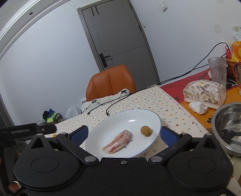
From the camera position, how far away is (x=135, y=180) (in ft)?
0.137

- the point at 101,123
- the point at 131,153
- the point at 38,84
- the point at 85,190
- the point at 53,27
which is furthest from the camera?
the point at 38,84

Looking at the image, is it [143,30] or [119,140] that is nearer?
[119,140]

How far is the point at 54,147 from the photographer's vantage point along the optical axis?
75mm

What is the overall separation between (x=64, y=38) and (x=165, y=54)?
1581 mm

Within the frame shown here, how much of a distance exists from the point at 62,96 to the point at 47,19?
1510mm

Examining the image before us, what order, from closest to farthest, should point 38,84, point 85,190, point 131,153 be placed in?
point 85,190 < point 131,153 < point 38,84

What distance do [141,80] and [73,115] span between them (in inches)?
48.46

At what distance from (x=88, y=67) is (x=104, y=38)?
524mm

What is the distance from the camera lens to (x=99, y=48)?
1596 millimetres

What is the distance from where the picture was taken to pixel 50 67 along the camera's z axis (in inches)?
62.31

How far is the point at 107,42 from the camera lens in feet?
5.187

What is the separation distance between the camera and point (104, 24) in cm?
147.6

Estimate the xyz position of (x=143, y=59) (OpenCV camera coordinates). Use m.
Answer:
(0.318, -0.648, 1.726)

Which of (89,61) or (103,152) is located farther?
(89,61)

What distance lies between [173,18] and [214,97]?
92.8 centimetres

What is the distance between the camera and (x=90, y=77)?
1737 mm

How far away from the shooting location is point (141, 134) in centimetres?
28.9

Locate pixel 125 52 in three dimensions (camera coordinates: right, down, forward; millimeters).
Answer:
(28, -735, 1665)

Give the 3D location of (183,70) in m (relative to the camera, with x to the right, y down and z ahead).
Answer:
(0.613, -0.303, 1.027)

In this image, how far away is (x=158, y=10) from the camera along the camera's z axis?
0.885 meters

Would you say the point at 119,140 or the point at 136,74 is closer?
the point at 119,140

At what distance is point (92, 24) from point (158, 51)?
110.9cm
